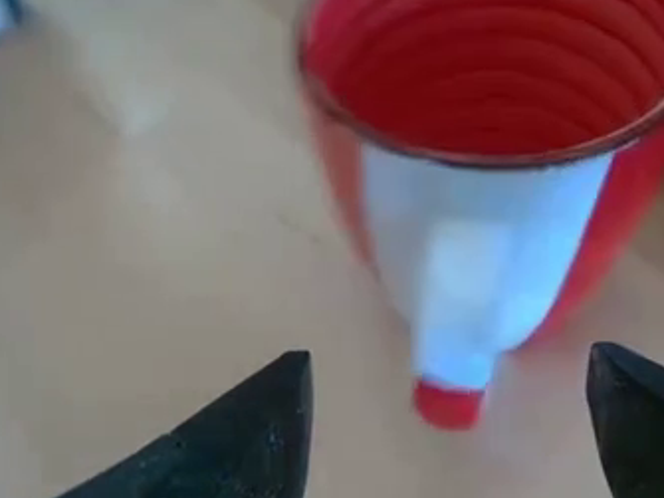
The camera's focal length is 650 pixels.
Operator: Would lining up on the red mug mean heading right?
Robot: Yes
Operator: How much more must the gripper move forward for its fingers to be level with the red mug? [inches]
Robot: Roughly 3.5 inches
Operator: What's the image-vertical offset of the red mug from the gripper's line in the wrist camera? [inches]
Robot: 2.1 inches up
